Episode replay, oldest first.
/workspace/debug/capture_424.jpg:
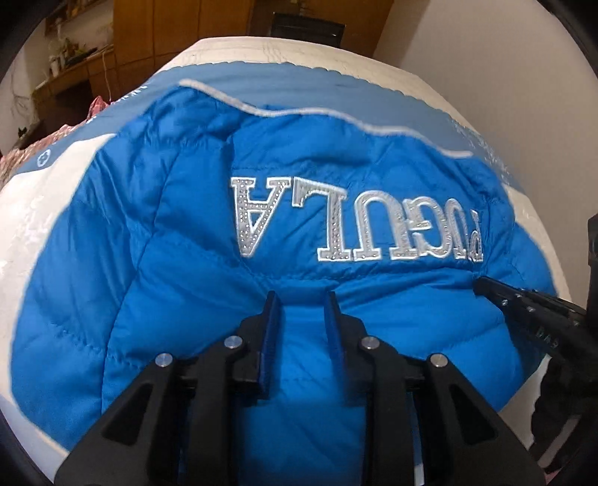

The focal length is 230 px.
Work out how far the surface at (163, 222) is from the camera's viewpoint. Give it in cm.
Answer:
11.8 centimeters.
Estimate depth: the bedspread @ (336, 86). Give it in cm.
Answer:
36.9 centimeters.
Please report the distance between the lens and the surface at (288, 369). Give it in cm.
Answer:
8.9 centimeters.
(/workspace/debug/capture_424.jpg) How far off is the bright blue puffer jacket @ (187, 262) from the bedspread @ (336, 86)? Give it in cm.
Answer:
43.5 centimeters.
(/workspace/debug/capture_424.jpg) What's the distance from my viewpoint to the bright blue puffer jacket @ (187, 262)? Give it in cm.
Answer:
11.0 centimeters.
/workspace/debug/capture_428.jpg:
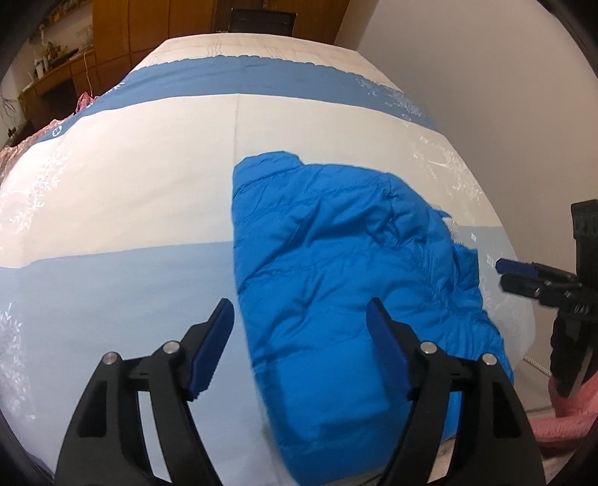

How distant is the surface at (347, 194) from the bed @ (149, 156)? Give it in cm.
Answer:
29.7 centimeters.
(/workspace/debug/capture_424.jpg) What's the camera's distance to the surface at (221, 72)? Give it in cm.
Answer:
31.9 centimeters.
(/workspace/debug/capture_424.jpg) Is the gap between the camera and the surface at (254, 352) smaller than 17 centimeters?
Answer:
Yes.
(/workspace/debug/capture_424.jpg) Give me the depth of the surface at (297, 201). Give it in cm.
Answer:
13.8 centimeters.
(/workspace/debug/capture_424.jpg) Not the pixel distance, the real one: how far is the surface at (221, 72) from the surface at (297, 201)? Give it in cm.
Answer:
38.0 centimeters.
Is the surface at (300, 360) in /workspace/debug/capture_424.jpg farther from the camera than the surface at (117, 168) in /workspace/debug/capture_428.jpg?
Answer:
No.
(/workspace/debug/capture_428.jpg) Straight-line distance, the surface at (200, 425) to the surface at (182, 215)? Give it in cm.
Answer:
22.8 centimeters.
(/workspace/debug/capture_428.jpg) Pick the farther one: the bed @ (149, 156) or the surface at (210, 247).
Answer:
The bed @ (149, 156).
